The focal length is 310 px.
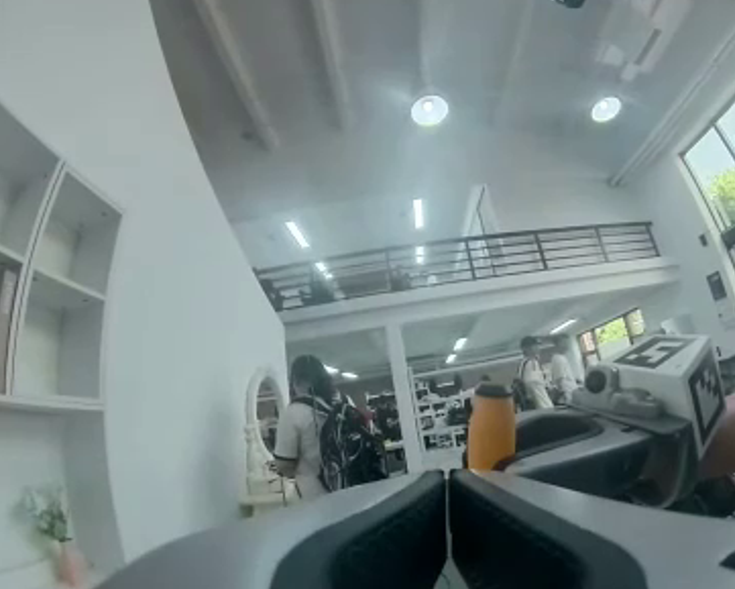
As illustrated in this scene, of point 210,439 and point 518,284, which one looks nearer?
point 210,439

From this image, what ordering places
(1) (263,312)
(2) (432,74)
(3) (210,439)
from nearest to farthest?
(3) (210,439)
(1) (263,312)
(2) (432,74)

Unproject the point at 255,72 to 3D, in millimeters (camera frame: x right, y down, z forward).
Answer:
(-2077, -3821, 4831)

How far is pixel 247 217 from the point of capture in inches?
246.51

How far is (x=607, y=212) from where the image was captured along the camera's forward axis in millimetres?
5276

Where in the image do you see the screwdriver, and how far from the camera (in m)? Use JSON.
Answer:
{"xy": [491, 426], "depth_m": 0.142}

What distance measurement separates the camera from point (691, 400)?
4.55 inches

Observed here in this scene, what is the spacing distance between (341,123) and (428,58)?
1.975 m

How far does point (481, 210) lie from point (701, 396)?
21.415 feet

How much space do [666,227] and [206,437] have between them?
26.562ft

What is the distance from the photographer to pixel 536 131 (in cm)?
552.6

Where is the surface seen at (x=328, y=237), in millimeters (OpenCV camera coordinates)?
(-789, -1148, 6299)

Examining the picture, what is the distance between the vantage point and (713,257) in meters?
3.559

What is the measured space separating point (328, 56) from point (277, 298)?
14.125 feet

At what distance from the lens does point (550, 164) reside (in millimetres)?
5700

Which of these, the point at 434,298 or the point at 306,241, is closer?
the point at 434,298

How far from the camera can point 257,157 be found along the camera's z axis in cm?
593.4

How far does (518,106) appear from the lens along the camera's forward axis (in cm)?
510.7
